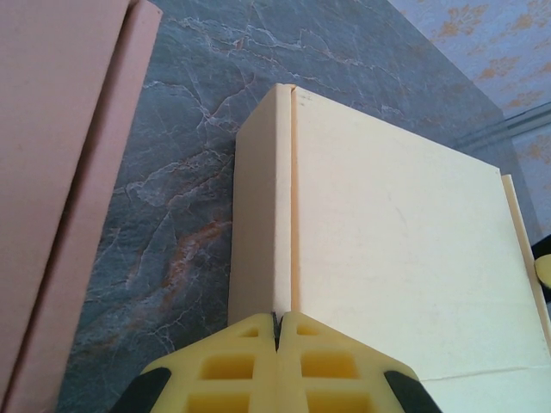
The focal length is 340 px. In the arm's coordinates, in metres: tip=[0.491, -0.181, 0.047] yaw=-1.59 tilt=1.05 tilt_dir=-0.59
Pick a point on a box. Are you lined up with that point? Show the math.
Box: pixel (374, 230)
Spot straight below the gripper: (203, 334)
Offset right in the image ≈ 0.042 m
Offset up in the image ≈ 0.037 m
Image right, in the arm's axes = (cos(yaw), sin(yaw)) = (cos(-1.59), sin(-1.59)) = (-0.019, -1.000)
Image up, in the arm's axes = (-sin(yaw), cos(yaw)) = (1.000, -0.019)
Move = offset right × image right + offset up × image up = 0.042 × (-0.019, -1.000) + 0.037 × (1.000, -0.019) = (0.036, -0.043) m
Goal = tip + move = (0.491, -0.181) + (0.036, -0.043) = (0.527, -0.224) m
Length of the move = √(0.036² + (-0.043)²) = 0.056 m
Lined up (within 0.02 m)? 0.056 ≥ 0.02, so no
